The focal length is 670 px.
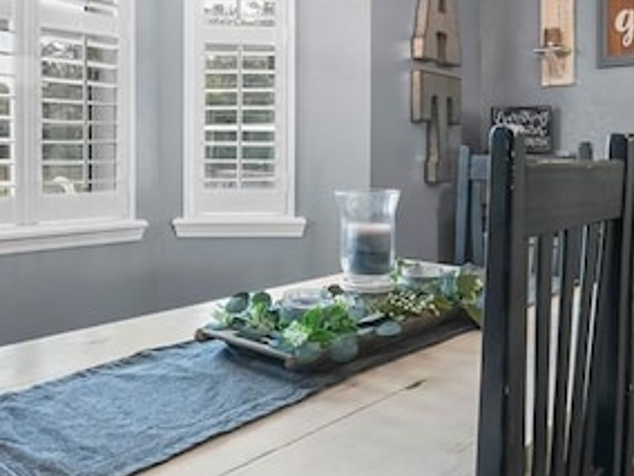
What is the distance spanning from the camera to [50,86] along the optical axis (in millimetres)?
2746

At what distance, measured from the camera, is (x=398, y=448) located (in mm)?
1039

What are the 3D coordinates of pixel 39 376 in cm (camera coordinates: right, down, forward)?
(-52, 25, 125)

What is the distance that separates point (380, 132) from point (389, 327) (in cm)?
187

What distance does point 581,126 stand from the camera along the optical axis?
12.1 ft

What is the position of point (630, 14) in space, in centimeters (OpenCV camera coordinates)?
(159, -115, 345)

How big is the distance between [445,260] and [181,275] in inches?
55.9

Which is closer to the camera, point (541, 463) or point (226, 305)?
point (541, 463)

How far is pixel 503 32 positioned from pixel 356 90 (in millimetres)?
1278

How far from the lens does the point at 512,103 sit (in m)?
3.94

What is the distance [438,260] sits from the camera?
366 cm

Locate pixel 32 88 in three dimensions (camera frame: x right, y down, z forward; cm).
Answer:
(-119, -62, 267)

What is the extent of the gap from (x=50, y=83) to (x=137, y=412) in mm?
2051

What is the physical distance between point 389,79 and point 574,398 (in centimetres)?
244

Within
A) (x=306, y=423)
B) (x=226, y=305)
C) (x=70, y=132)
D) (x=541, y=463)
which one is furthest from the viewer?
(x=70, y=132)

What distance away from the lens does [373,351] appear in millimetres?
1432

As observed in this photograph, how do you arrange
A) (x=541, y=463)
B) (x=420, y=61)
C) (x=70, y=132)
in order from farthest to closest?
(x=420, y=61)
(x=70, y=132)
(x=541, y=463)

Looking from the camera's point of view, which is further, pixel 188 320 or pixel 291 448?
pixel 188 320

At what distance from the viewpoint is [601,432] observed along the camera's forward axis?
114 cm

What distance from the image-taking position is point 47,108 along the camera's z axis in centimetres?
275

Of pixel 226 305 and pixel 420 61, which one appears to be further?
pixel 420 61

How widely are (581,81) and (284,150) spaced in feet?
5.53

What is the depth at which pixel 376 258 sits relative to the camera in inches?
73.8
